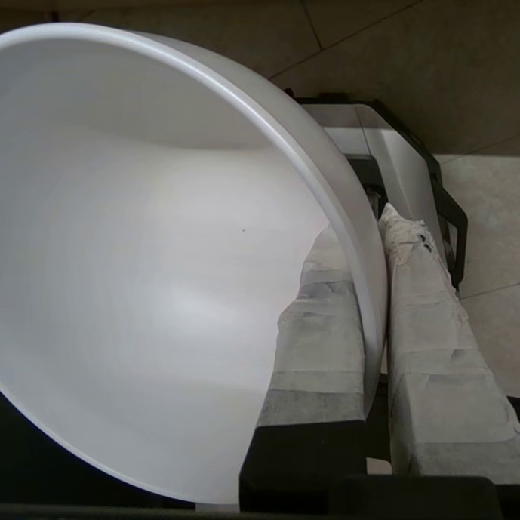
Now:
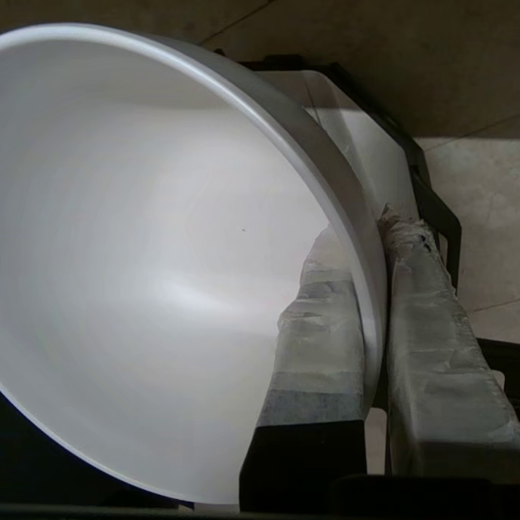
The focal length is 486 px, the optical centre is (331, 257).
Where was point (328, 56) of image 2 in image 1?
[365, 91]
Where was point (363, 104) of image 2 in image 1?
[395, 126]
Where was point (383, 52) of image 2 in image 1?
[408, 89]
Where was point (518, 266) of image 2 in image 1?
[512, 256]
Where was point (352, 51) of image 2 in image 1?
[384, 88]
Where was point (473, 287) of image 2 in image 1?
[476, 275]
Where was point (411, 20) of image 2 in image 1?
[430, 66]
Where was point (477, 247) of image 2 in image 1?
[479, 242]
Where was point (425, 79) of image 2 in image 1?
[439, 110]
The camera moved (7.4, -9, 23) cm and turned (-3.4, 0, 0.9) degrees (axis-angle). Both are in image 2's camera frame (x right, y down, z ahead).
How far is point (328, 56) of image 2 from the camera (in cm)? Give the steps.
In image 1: (365, 91)
Lens distortion: small
Corrected for the turn = (365, 91) rotated by (3.4, 0, -0.9) degrees = (363, 58)
Disparity in x = 363 - 328 = 35 px
Pixels from centre = 363 - 331 = 32 px
Depth = (focal length × move right - pixels from centre × move ahead) / disparity = (486 × 7.4 - 32 × 23) / 35 = (3596.4 - 736) / 35 = 2860.4 / 35 = 81.7 cm
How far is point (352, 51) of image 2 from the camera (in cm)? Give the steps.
In image 1: (384, 88)
Lens distortion: small
Corrected for the turn = (384, 88) rotated by (3.4, 0, -0.9) degrees = (382, 54)
Disparity in x = 382 - 352 = 30 px
Pixels from centre = 382 - 331 = 51 px
Depth = (focal length × move right - pixels from centre × move ahead) / disparity = (486 × 7.4 - 51 × 23) / 30 = (3596.4 - 1173) / 30 = 2423.4 / 30 = 80.8 cm
